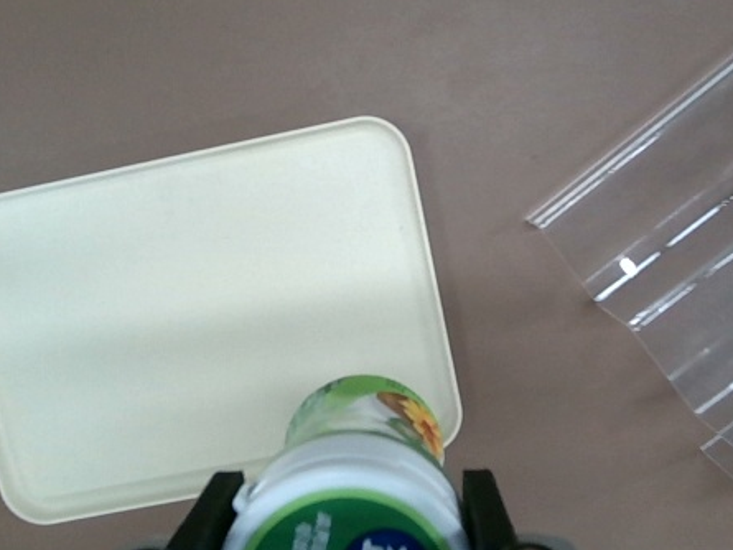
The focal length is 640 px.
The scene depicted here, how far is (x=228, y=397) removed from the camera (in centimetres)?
51.3

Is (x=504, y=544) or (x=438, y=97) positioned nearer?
(x=504, y=544)

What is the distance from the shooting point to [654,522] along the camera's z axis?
508 mm

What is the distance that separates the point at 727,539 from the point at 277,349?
0.401m

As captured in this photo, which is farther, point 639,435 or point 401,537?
point 639,435

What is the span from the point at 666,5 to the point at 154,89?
0.386m

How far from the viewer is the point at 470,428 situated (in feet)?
1.664

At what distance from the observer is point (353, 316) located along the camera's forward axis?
498mm

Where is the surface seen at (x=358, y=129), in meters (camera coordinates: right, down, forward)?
(-0.006, -0.109, 0.478)

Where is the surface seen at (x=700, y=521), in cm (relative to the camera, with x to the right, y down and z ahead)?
(27.5, 20.3, 50.5)

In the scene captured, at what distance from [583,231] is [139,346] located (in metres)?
0.360

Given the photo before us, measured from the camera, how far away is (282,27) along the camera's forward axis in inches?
18.65

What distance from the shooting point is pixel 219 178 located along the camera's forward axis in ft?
1.607

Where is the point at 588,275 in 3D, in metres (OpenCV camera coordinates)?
(0.172, 0.001, 0.484)

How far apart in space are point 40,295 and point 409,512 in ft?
1.534

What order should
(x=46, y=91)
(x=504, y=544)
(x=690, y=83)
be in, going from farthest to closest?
(x=46, y=91) → (x=690, y=83) → (x=504, y=544)

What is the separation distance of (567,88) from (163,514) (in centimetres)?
46.9

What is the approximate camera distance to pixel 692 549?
20.03 inches

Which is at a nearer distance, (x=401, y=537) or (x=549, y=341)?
(x=401, y=537)

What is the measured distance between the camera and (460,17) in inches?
18.28

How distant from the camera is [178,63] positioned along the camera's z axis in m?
0.482

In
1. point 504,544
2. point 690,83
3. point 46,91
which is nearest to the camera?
point 504,544

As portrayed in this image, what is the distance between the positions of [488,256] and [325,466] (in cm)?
37.4
